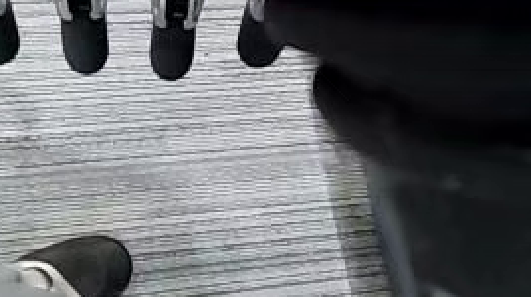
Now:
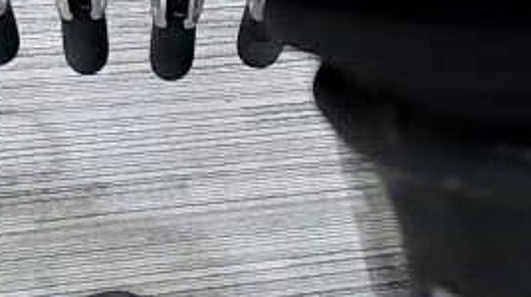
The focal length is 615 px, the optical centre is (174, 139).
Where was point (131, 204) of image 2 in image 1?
[111, 153]
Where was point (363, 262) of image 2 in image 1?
[330, 211]
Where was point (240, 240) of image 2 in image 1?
[215, 189]
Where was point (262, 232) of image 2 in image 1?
[236, 182]
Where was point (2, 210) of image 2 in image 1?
out of view
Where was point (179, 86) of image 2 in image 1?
hidden
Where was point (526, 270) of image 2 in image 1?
on the gripper
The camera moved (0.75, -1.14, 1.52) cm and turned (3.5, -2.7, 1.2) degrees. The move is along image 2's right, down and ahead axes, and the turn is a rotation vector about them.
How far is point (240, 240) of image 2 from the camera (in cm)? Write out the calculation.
In image 1: (215, 189)
Lens distortion: small
Without the rotation = (215, 189) rotated by (-3.5, 2.7, -1.2) degrees = (246, 226)
Disparity in y = 226 - 240 = -14 px
Pixels from centre = 226 - 139 = 87 px
Depth = (focal length · move down - pixels from centre · move ahead) / disparity = (615 · (-1.14) - 87 · 1.52) / (-14) = (-701.1 - 132.24) / (-14) = -833.34 / (-14) = 59.5 cm
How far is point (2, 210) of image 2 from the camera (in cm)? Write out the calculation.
In image 1: out of view, so can't triangulate
Estimated depth ≈ 57.7 cm
